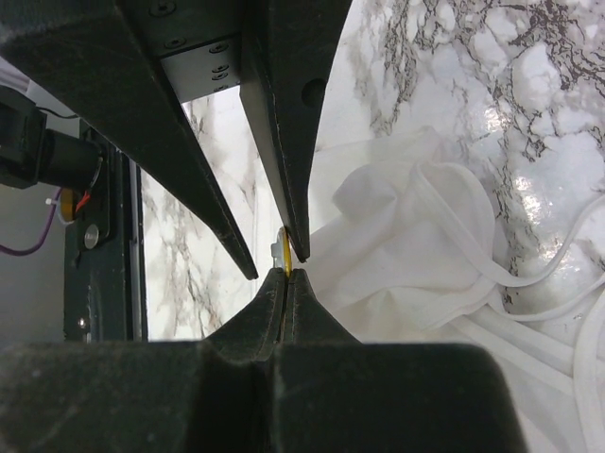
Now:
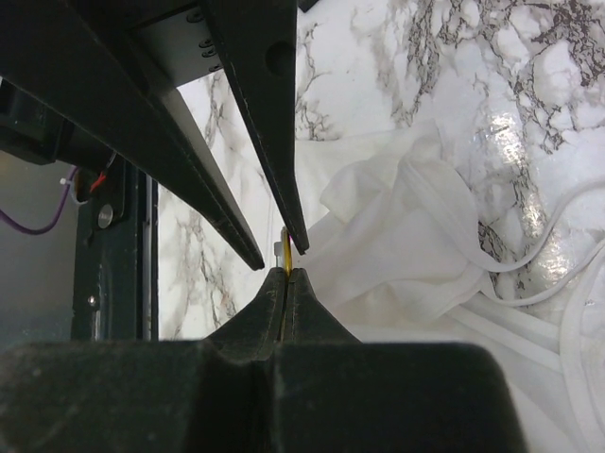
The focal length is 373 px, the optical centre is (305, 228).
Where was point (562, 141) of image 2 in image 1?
[545, 147]
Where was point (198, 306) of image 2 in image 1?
[186, 326]
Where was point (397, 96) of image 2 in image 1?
[375, 105]
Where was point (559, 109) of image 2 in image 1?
[539, 115]
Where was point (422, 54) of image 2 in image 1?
[398, 60]
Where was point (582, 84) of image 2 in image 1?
[562, 88]
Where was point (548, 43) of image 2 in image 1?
[526, 46]
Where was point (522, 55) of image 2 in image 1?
[499, 59]
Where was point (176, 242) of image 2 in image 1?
[162, 261]
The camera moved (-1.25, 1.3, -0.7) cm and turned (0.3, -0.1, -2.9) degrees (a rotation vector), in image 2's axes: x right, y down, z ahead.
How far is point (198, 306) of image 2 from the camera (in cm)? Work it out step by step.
Match in image 1: (186, 326)
Lens distortion: small
Without the rotation = (186, 326) rotated by (-0.3, 0.1, 2.9) degrees = (182, 322)
Parallax in x = 182 − 198 = -16 px
Pixels from centre = 182 − 305 = -123 px
Depth = (focal length × move right − pixels from centre × move ahead) / parallax = (373 × (-1.25) − (-123) × (-0.7)) / (-16) = (-466.25 − 86.1) / (-16) = -552.35 / (-16) = 34.5 cm
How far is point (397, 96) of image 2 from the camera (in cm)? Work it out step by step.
Match in image 1: (375, 105)
Lens distortion: small
Without the rotation = (375, 105) rotated by (-0.3, 0.1, 2.9) degrees = (382, 111)
Parallax in x = 382 − 397 = -15 px
Pixels from centre = 382 − 305 = 77 px
Depth = (focal length × move right − pixels from centre × move ahead) / parallax = (373 × (-1.25) − 77 × (-0.7)) / (-15) = (-466.25 − (-53.9)) / (-15) = -412.35 / (-15) = 27.5 cm
